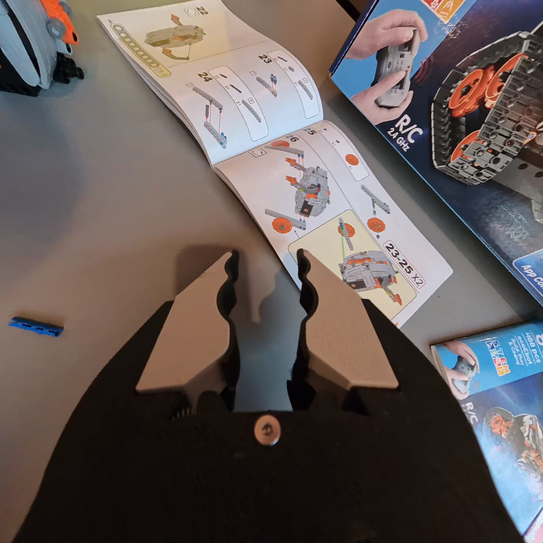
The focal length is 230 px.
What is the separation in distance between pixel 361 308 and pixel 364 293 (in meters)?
0.092

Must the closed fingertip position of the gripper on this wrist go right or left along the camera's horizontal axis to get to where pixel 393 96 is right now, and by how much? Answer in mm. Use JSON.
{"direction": "right", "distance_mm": 101}

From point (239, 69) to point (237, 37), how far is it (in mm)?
61

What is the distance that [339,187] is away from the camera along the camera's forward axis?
0.195m

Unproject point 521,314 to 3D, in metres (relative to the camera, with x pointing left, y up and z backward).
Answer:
(-0.220, -0.038, -0.200)

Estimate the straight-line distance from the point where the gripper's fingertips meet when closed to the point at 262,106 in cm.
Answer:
12.8

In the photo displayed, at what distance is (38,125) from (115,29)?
118mm

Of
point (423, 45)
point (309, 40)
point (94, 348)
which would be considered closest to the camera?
point (94, 348)

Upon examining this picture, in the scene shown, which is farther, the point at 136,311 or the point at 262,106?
the point at 262,106

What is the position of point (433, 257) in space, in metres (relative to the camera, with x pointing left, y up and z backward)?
(-0.141, 0.012, -0.199)

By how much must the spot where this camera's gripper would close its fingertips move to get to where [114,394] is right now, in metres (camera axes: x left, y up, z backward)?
(0.040, -0.046, 0.092)

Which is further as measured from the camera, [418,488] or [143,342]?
[143,342]

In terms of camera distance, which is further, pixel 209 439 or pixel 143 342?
pixel 143 342

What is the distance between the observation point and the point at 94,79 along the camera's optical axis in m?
0.184

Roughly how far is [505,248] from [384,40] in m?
0.187

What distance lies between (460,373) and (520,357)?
60mm

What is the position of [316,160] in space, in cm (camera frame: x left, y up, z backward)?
(-3.8, 9.5, -19.4)

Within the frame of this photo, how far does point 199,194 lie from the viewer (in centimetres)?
17.3

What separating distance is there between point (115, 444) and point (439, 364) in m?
0.200

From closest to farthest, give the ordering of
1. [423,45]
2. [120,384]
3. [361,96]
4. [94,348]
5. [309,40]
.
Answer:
[120,384], [94,348], [423,45], [361,96], [309,40]

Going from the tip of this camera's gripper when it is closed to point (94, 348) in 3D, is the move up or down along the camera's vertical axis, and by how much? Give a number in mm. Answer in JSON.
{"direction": "down", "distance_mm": 57}

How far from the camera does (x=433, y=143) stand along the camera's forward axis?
0.594 feet

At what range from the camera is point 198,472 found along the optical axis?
0.044 metres

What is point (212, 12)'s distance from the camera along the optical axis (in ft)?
0.764

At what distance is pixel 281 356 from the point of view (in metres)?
0.150

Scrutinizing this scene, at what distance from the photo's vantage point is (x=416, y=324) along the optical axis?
0.177 m

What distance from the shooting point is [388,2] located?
168mm
